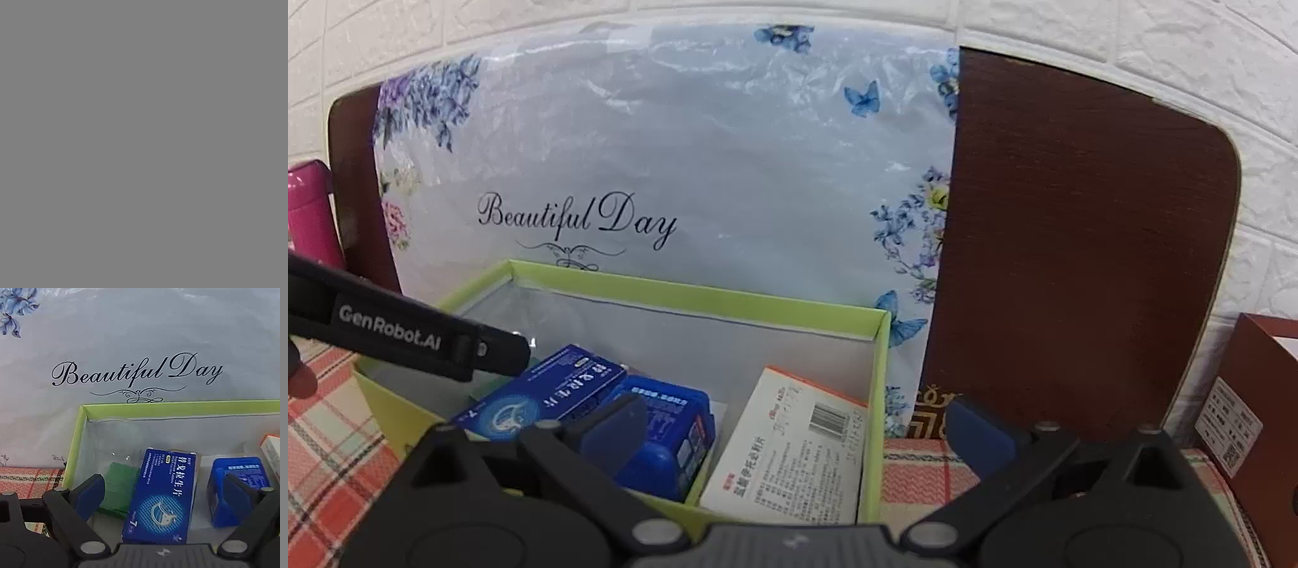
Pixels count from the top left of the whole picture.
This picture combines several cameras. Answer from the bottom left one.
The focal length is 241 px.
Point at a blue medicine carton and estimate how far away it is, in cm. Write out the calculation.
Location: (163, 498)
Edge pixels: (133, 493), (192, 503)
Span in the image = √((192 - 133)² + (503 - 493)²) = 60 px
True span ≈ 5.6 cm
Distance = focal length × true span / span in the image = 241 × 5.6 / 60 = 22.5 cm
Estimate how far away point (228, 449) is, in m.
0.295
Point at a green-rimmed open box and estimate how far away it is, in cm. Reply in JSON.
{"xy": [192, 407], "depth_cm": 25.4}
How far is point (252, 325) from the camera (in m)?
0.208
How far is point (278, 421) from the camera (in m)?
0.276
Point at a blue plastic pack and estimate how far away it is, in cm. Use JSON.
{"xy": [219, 510], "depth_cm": 21.1}
